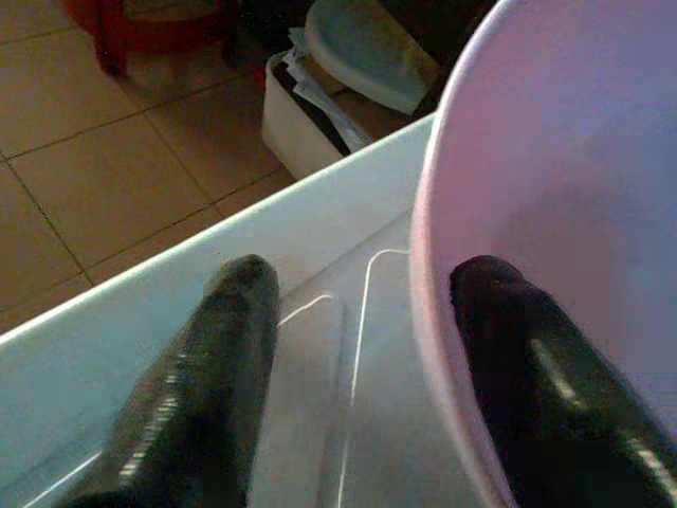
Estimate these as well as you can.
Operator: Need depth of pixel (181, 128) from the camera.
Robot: Looking through the camera, pixel (181, 128) is about 920 mm away.
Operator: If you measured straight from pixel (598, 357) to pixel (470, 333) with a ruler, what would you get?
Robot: Between pixel (598, 357) and pixel (470, 333), the distance is 27 mm.
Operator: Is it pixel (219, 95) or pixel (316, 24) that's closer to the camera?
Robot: Checking pixel (219, 95) against pixel (316, 24), the one with less depth is pixel (316, 24).
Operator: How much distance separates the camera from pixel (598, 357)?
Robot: In camera coordinates, pixel (598, 357) has a depth of 63 mm.
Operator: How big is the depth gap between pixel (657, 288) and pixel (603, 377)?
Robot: The difference in camera distance, pixel (657, 288) minus pixel (603, 377), is 80 mm.
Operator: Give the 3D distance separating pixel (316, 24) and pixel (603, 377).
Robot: The direct distance between pixel (316, 24) and pixel (603, 377) works out to 846 mm.
